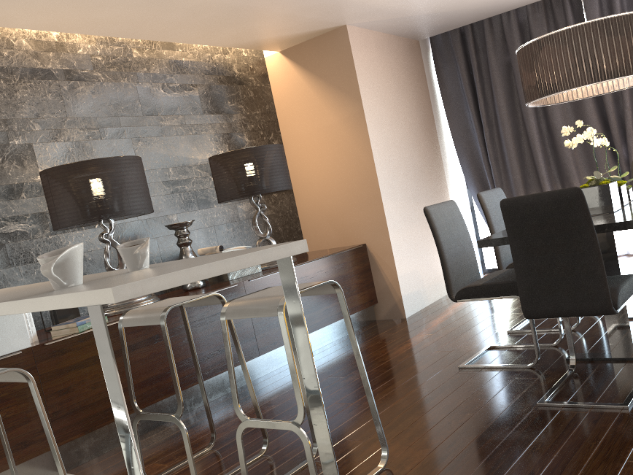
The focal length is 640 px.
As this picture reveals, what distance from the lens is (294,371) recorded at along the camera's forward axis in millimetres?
2324

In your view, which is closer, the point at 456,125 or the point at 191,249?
the point at 191,249

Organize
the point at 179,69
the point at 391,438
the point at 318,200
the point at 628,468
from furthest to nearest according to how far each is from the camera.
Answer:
the point at 318,200 → the point at 179,69 → the point at 391,438 → the point at 628,468

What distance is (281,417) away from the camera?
3554 mm

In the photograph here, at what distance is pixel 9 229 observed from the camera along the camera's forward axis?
4.13 meters

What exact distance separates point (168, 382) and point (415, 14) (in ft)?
11.6

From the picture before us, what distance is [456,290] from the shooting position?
3.66 metres

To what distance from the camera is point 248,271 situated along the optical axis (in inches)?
192

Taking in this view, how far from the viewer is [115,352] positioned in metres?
3.75

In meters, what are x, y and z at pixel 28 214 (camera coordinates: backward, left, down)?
(-4.22, 1.78, -0.14)

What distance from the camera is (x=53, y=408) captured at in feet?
11.4

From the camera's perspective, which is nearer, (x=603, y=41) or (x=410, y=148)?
(x=603, y=41)

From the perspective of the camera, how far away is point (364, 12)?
505cm

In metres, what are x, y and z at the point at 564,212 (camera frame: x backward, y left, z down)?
(-2.56, -1.02, -0.10)

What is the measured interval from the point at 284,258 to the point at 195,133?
3343mm

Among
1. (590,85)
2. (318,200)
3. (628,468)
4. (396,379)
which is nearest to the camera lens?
(628,468)

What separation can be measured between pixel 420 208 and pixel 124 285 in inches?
175

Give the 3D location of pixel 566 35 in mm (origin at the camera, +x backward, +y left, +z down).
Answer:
(-3097, -1246, -1012)

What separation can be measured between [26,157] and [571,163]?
4.53 metres

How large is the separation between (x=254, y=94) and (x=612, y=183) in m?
3.48

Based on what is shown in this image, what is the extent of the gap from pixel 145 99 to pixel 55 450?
3.32 m

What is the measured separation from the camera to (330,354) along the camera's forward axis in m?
4.74

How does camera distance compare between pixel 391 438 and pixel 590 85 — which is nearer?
pixel 391 438
